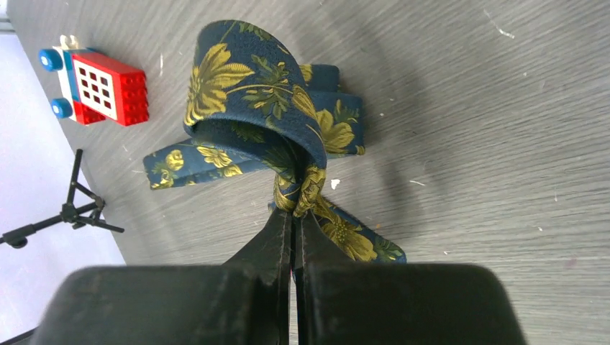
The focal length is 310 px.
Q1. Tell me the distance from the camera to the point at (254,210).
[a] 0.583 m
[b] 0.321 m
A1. [b] 0.321 m

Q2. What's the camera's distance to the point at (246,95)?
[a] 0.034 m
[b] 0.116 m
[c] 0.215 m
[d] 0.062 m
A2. [b] 0.116 m

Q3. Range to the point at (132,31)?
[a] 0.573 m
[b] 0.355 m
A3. [b] 0.355 m

